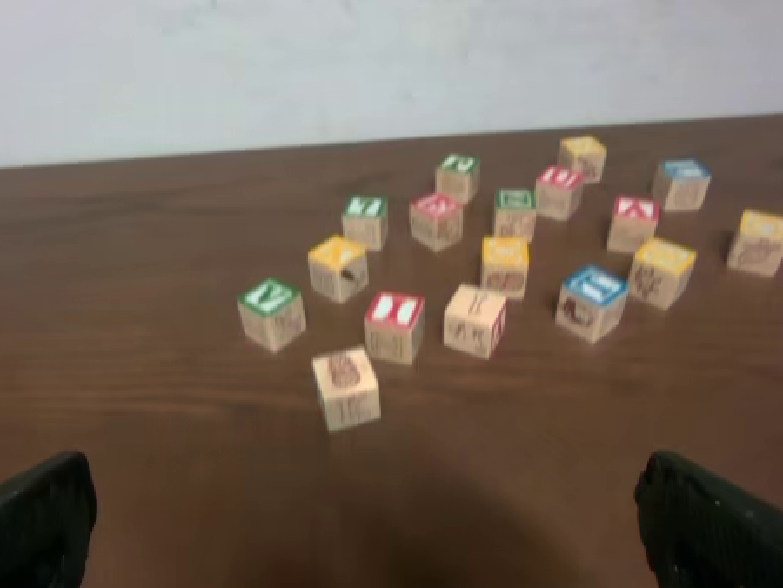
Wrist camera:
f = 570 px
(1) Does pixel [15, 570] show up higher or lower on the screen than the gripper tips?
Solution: Lower.
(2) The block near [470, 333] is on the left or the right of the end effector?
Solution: Right.
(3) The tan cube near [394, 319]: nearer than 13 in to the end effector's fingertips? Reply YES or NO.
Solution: YES.
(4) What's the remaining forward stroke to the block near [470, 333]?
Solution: About 21.8 cm.
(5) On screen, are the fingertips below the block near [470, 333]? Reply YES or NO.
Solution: YES.
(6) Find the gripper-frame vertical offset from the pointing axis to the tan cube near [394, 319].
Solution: Down: 9.4 cm.
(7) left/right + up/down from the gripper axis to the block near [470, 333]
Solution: Right: 6.5 cm / down: 10.1 cm.
